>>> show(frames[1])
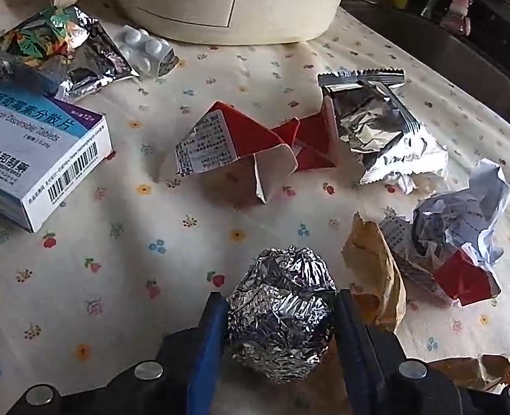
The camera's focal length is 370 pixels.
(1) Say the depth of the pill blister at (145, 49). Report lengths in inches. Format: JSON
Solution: {"result_in": 8.6}
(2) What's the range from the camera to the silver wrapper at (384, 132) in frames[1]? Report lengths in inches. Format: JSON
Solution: {"result_in": 7.8}
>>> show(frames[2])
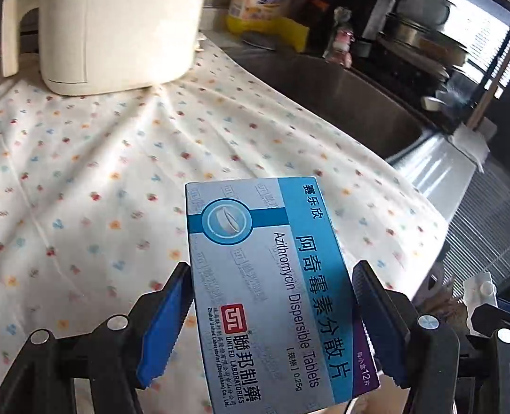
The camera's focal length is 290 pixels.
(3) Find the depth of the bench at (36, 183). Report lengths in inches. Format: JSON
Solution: {"result_in": 7.4}
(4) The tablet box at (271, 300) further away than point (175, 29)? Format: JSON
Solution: {"result": false}
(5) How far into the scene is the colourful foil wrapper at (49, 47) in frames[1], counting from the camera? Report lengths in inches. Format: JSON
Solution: {"result_in": 6.9}
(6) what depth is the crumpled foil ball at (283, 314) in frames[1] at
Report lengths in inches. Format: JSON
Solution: {"result_in": 4.3}
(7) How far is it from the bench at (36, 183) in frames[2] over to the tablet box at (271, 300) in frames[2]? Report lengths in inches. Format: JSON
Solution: {"result_in": 8.3}
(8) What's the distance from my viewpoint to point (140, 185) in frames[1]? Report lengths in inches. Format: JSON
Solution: {"result_in": 6.9}
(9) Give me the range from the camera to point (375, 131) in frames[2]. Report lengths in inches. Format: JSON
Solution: {"result_in": 21.9}
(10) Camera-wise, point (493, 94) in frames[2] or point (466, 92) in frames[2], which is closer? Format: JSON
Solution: {"result": "point (493, 94) in frames[2]"}
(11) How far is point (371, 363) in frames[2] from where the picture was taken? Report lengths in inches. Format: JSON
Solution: {"result_in": 3.6}
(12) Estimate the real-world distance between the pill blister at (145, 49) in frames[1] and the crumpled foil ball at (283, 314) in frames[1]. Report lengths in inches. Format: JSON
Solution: {"result_in": 7.5}
